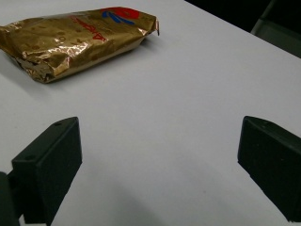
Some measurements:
**200 millimetres: is the surface at (292, 79) farther than that from the camera?
A) Yes
B) No**
A) Yes

**Tell me the distance from the viewpoint to the packet near (71, 39).
A) 21 millimetres
B) 192 millimetres
C) 92 millimetres
D) 44 millimetres**
B) 192 millimetres

**Ranking the surface at (72, 103) and the surface at (237, 69) by distance from the camera, which comes out farther?
A) the surface at (72, 103)
B) the surface at (237, 69)**
B) the surface at (237, 69)

**camera to the surface at (140, 103) distance pls
A) 72 millimetres
B) 202 millimetres
C) 339 millimetres
D) 120 millimetres**
B) 202 millimetres

**camera to the surface at (37, 103) distance pls
A) 171 millimetres
B) 122 millimetres**
A) 171 millimetres

